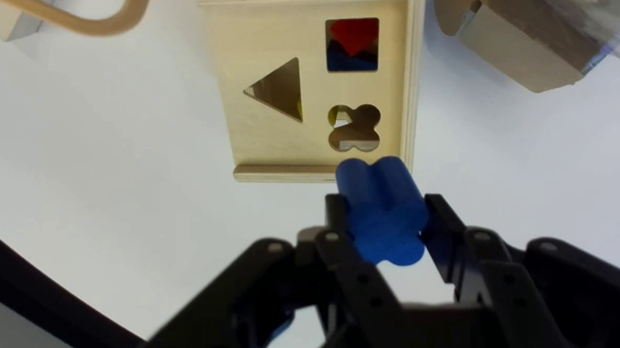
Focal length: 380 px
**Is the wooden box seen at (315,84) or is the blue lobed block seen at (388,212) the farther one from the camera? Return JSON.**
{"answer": "wooden box"}

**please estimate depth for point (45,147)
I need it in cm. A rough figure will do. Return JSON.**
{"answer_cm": 48}

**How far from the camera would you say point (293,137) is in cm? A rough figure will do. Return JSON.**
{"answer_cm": 28}

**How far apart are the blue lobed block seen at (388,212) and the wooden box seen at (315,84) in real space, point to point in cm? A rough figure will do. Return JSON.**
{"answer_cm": 14}

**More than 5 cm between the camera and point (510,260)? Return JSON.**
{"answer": true}

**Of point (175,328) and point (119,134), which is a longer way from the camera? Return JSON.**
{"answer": "point (119,134)"}

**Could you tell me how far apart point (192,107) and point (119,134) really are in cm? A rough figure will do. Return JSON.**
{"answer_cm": 10}

